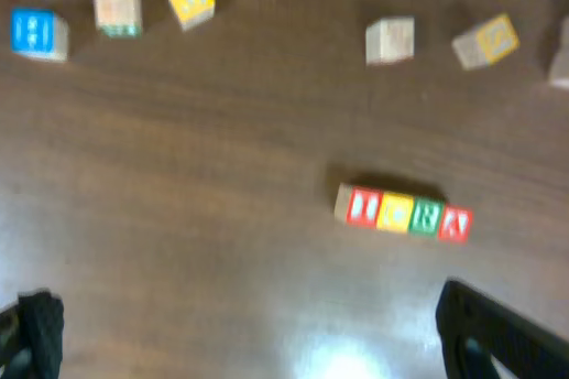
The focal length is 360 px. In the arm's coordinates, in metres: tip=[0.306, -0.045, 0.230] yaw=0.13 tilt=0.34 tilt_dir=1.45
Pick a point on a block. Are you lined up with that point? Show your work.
Block: at (39, 28)
Going straight down, the gripper lands at: (215, 184)
Gap right in the image ≈ -0.137 m
Gap up in the image ≈ 0.126 m
Image right, in the arm's axes = (cos(yaw), sin(yaw)) = (cos(0.13), sin(0.13)) = (0.992, 0.130)
Image up, in the arm's axes = (-sin(yaw), cos(yaw)) = (-0.130, 0.992)
Move = gap right × image right + gap up × image up = -0.137 × (0.992, 0.130) + 0.126 × (-0.130, 0.992) = (-0.152, 0.107) m
New position = tip + move = (0.306, -0.045) + (-0.152, 0.107) = (0.154, 0.062) m
Length of the move = √((-0.152)² + 0.107²) = 0.186 m
Lined up (within 0.02 m)? 0.186 ≥ 0.02, so no
